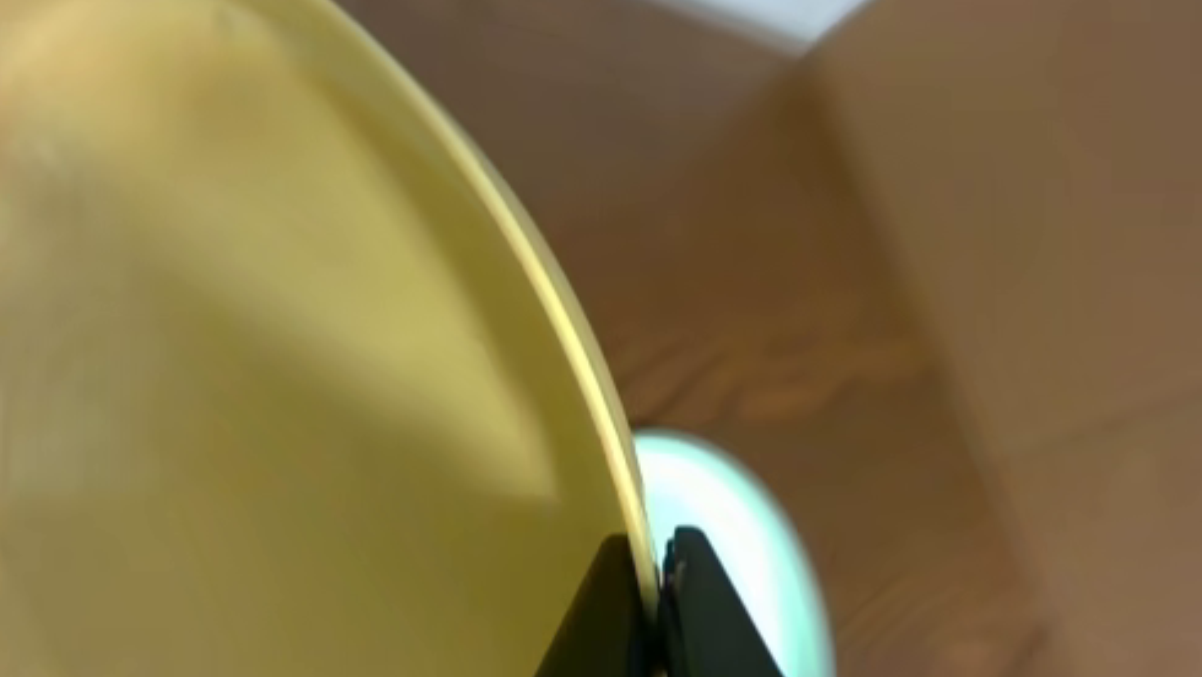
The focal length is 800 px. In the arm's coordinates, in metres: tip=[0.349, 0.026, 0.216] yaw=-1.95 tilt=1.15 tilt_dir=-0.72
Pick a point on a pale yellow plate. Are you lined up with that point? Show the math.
Pale yellow plate: at (251, 486)
Where the gripper would land if lowered vertically: (536, 628)
Error right in the image ≈ -0.036 m
Error up in the image ≈ 0.019 m
Image right, in the arm's axes = (cos(yaw), sin(yaw)) = (cos(-1.95), sin(-1.95)) = (-0.370, -0.929)
Image up, in the arm's axes = (-sin(yaw), cos(yaw)) = (0.929, -0.370)
Move = error right × image right + error up × image up = -0.036 × (-0.370, -0.929) + 0.019 × (0.929, -0.370) = (0.031, 0.026) m
Target = tip + move = (0.349, 0.026) + (0.031, 0.026) = (0.380, 0.052) m
Length of the move = √(0.031² + 0.026²) = 0.040 m
Lined up (within 0.02 m)? 0.040 ≥ 0.02, so no
